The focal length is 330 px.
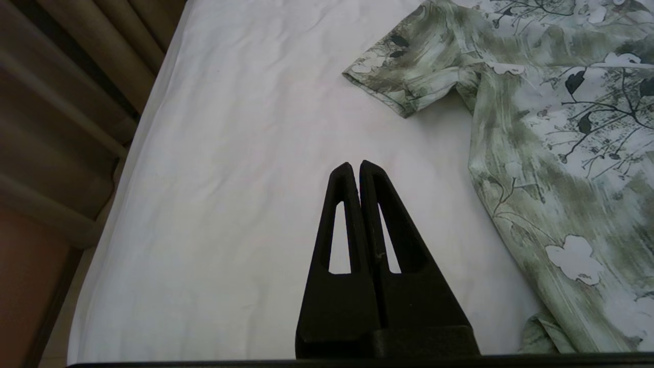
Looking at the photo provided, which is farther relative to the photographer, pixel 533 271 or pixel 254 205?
pixel 254 205

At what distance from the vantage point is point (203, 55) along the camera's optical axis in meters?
0.54

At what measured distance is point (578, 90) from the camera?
323 millimetres

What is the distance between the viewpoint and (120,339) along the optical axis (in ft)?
1.03

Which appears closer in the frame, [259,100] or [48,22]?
[259,100]

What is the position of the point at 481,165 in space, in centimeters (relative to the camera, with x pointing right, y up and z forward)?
(14.7, 2.2, 30.9)

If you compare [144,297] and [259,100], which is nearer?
[144,297]

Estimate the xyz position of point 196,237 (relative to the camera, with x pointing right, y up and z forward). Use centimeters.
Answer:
(-13.8, -5.2, 35.3)

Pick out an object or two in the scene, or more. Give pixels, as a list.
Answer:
- sleeve [408, 81]

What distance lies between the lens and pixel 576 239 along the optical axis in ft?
0.86

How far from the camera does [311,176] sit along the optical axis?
362mm

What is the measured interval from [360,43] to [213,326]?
0.41m

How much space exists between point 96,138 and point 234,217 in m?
1.18

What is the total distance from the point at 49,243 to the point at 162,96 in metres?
0.92

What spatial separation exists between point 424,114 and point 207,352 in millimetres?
328

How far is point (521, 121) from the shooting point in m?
0.33

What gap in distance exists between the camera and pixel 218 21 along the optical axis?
0.59 m

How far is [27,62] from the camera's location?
1017 millimetres
